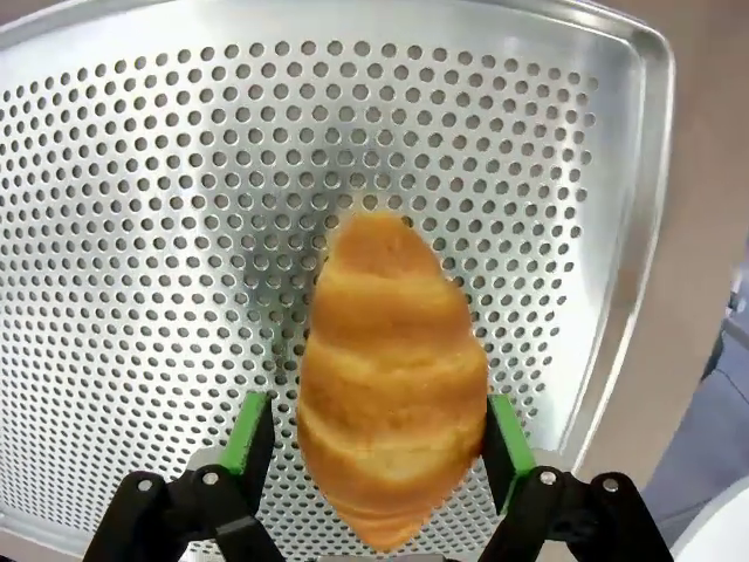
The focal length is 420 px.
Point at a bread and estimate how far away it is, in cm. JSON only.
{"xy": [391, 412], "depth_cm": 11.6}
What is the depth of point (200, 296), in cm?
14.5
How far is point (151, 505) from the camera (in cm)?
7.8
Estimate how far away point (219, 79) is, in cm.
11.7
